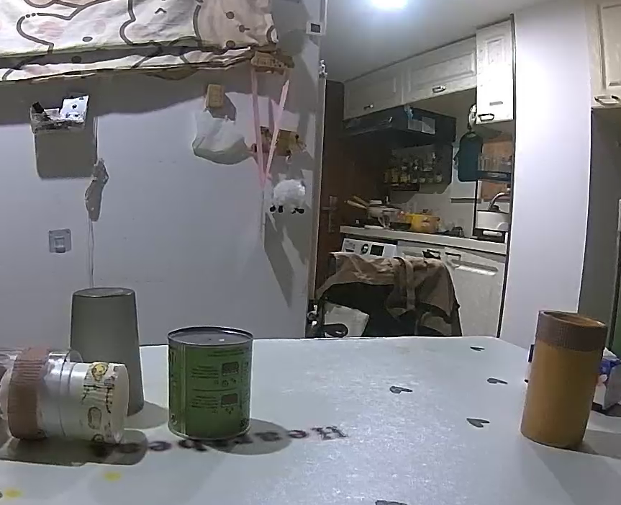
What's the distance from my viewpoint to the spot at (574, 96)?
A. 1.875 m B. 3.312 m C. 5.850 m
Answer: A.
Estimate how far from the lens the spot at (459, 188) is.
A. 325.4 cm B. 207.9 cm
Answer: A.
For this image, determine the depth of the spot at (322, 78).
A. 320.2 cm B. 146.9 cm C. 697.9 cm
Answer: B.
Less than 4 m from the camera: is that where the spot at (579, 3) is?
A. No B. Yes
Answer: B.
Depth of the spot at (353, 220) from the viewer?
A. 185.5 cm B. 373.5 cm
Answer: B.
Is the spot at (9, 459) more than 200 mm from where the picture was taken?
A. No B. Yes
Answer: B.
